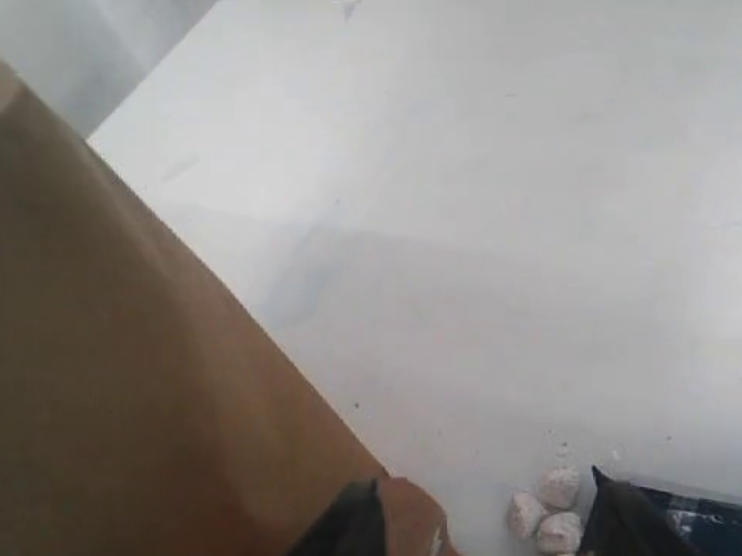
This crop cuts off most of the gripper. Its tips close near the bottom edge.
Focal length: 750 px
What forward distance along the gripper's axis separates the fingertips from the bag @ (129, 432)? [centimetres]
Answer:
Approximately 2.6 cm
